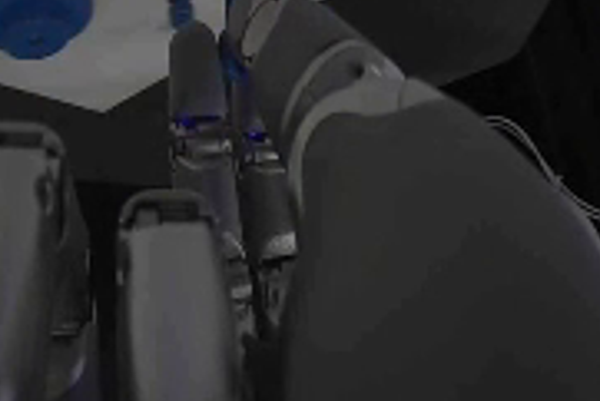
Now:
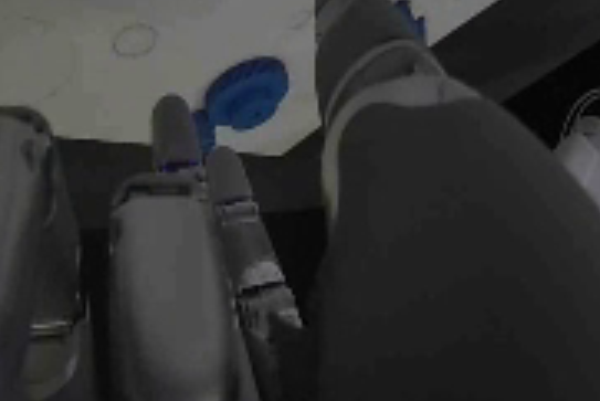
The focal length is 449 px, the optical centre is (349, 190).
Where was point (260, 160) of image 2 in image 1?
[72, 111]
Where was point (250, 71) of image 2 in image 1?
out of view
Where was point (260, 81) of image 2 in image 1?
out of view
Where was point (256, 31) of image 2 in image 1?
out of view
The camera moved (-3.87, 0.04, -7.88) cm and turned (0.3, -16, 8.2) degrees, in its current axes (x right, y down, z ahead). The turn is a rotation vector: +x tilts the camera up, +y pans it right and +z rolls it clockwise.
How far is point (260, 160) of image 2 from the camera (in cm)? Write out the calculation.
Match in image 1: (72, 111)
Lens distortion: too large to triangulate
Depth by eye ~ 43.2 cm
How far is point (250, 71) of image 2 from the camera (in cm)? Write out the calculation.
Match in image 1: out of view, so can't triangulate
Depth by eye ~ 27.5 cm
